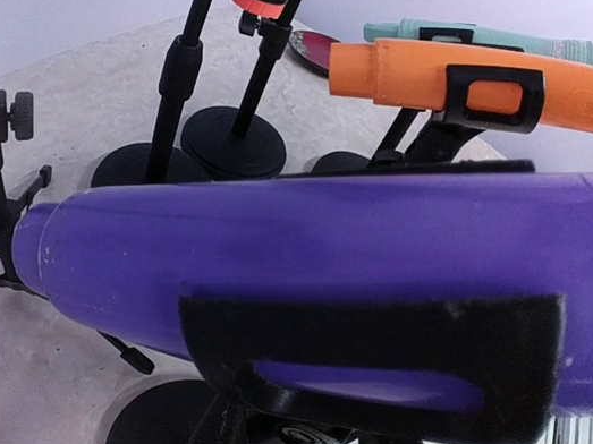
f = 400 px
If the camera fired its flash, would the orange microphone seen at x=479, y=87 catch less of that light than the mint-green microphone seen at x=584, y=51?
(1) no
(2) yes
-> (1)
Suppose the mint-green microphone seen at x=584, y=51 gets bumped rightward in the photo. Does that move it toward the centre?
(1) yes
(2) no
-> (2)
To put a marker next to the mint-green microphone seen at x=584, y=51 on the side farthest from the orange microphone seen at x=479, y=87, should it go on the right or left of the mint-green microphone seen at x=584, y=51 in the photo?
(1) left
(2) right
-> (2)
